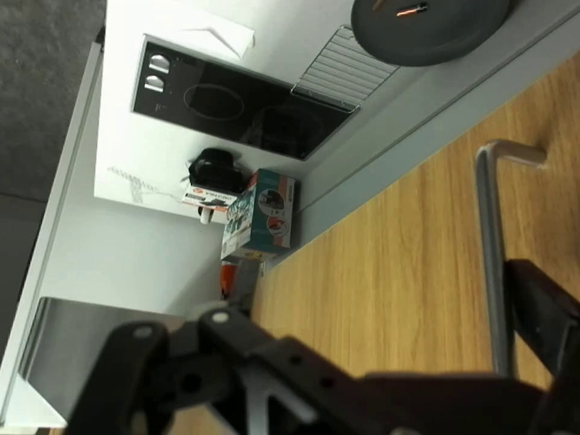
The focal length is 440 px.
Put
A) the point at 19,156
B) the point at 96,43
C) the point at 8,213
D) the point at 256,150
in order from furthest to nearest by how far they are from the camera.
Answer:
the point at 8,213 → the point at 19,156 → the point at 96,43 → the point at 256,150

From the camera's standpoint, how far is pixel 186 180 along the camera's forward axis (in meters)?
1.53

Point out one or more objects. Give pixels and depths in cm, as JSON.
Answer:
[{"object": "cooktop", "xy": [229, 100], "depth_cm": 109.0}]

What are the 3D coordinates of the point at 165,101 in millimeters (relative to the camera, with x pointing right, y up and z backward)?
(-312, 291, -1113)

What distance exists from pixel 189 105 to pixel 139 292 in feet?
2.88

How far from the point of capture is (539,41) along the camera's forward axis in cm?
71.4

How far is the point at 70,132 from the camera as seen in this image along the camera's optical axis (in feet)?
6.31

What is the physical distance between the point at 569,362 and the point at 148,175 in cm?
155.2

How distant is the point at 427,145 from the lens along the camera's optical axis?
0.92 m

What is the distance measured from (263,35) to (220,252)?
3.775 ft

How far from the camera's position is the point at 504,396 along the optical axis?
90 mm

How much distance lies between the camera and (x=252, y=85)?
102.8 cm

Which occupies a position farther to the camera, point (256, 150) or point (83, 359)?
point (256, 150)

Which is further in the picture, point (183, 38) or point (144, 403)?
point (183, 38)

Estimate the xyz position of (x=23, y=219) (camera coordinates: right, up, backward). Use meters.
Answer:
(-2.524, -0.020, -4.211)

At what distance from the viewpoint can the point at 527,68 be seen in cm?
72.7

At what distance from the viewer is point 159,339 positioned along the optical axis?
4.17 inches

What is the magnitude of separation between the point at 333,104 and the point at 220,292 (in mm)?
1033
